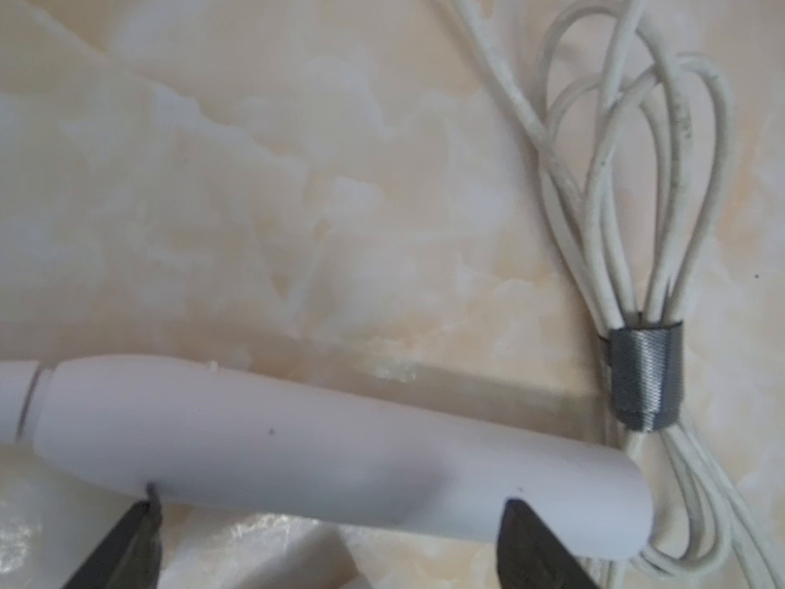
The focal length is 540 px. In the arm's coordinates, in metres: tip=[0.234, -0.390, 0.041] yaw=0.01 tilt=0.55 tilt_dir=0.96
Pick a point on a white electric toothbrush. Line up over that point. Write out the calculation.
White electric toothbrush: at (240, 442)
Spot straight below the gripper: (328, 525)
Gap right in the image ≈ -0.016 m
Gap up in the image ≈ 0.017 m
Image right, in the arm's axes = (cos(yaw), sin(yaw)) = (cos(0.01), sin(0.01)) = (1.000, 0.010)
Image up, in the arm's axes = (-sin(yaw), cos(yaw)) = (-0.010, 1.000)
Move = gap right × image right + gap up × image up = -0.016 × (1.000, 0.010) + 0.017 × (-0.010, 1.000) = (-0.016, 0.017) m
New position = tip + move = (0.234, -0.390) + (-0.016, 0.017) = (0.218, -0.373) m
Distance to move = √((-0.016)² + 0.017²) = 0.023 m
Lined up before the move (within 0.02 m)? 0.023 ≥ 0.02, so no
